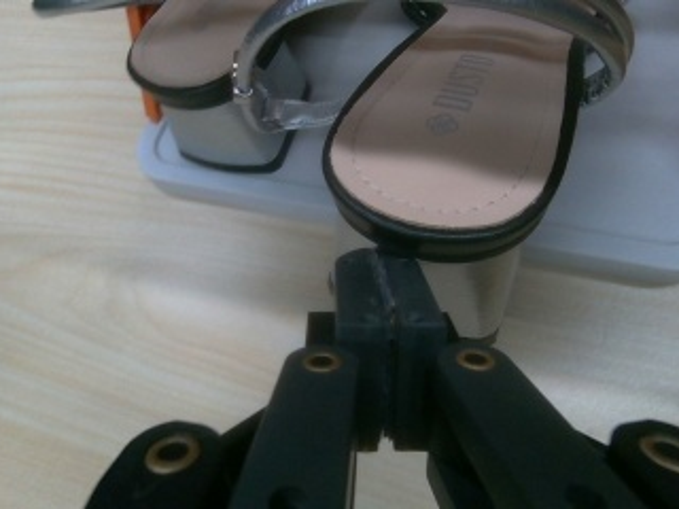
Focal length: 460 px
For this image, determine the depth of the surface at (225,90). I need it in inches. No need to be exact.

approx. 6 inches

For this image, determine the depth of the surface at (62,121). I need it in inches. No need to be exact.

approx. 10 inches

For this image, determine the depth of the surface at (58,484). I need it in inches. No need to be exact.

approx. 7 inches

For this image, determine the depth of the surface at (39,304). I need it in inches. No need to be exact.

approx. 8 inches

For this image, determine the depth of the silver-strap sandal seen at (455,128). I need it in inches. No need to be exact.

approx. 4 inches

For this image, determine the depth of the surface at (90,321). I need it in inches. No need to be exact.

approx. 8 inches

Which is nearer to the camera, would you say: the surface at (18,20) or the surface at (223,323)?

the surface at (223,323)

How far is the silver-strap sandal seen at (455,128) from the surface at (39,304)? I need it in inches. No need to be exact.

approx. 8 inches

